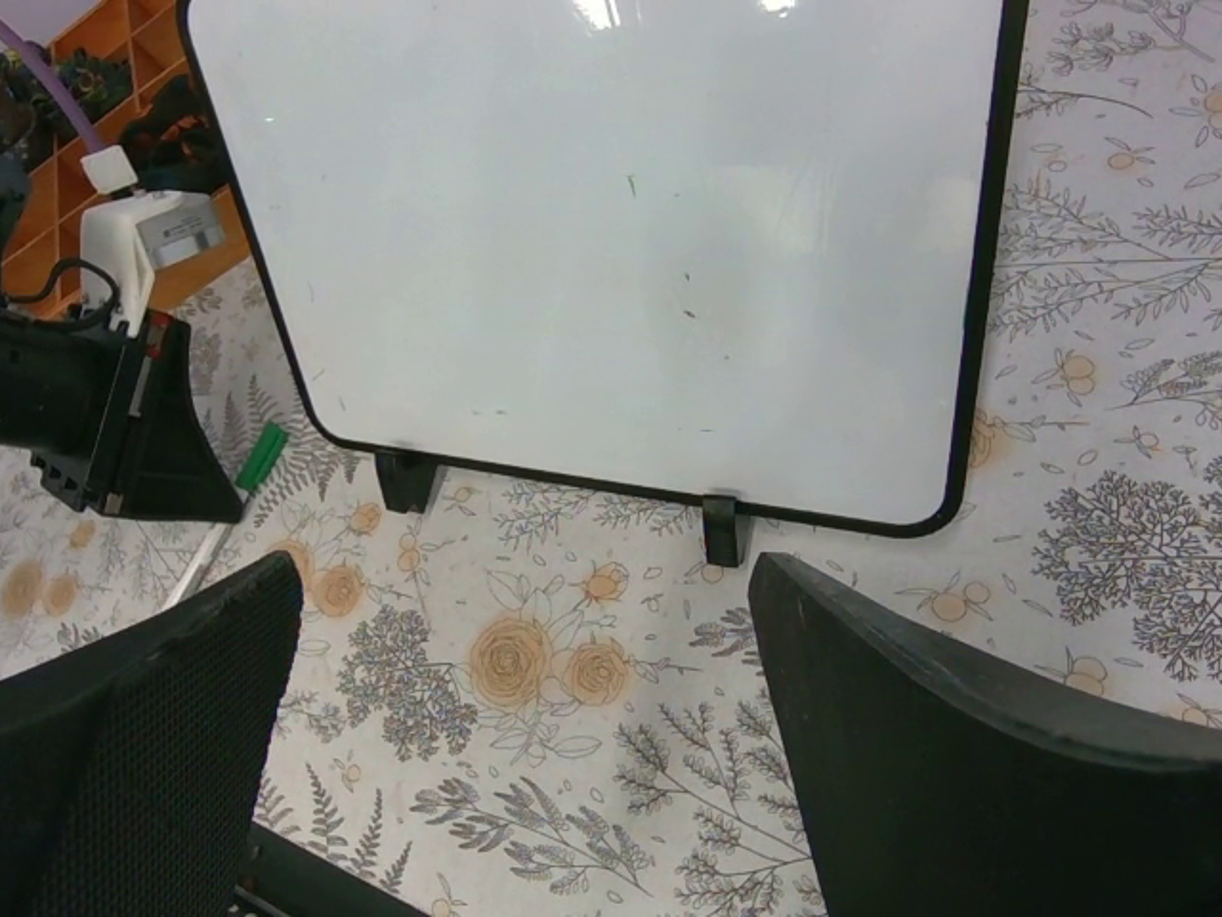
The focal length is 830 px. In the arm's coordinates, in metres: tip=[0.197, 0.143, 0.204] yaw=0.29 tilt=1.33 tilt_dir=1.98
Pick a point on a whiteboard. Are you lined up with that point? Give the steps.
Whiteboard: at (613, 230)
Going straight down, the gripper lands at: (753, 713)
Error right in the picture ≈ -0.007 m
Error up in the picture ≈ 0.146 m
Picture right, in the arm's axes = (cos(yaw), sin(yaw)) = (cos(0.29), sin(0.29)) = (0.958, 0.286)
Picture up, in the arm's axes = (-sin(yaw), cos(yaw)) = (-0.286, 0.958)
Move = error right · picture right + error up · picture up = -0.007 · (0.958, 0.286) + 0.146 · (-0.286, 0.958) = (-0.048, 0.138) m
Goal = tip + move = (0.197, 0.143) + (-0.048, 0.138) = (0.149, 0.281) m
Distance to move = √((-0.048)² + 0.138²) = 0.146 m
Lined up (within 0.02 m)? 0.146 ≥ 0.02, so no
